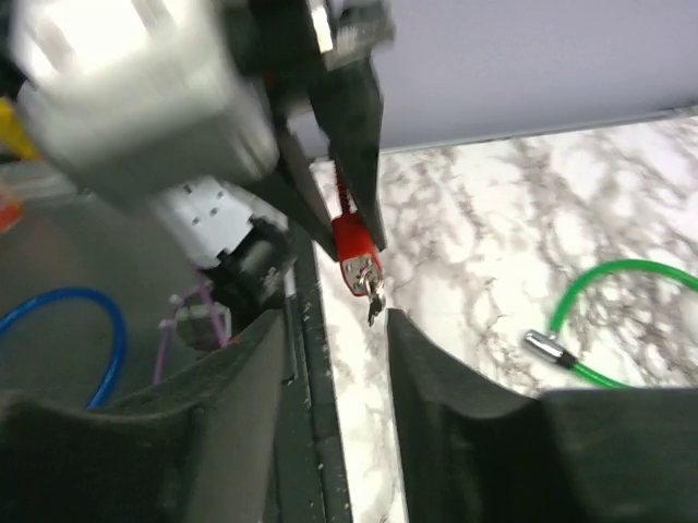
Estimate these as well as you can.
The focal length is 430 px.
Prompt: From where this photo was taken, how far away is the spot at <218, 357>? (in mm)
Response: 100

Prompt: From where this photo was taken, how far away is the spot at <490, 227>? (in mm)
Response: 593

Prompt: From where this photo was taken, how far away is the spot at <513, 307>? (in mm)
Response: 526

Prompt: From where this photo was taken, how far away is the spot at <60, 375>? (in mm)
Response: 490

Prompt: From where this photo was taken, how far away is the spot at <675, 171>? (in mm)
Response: 643

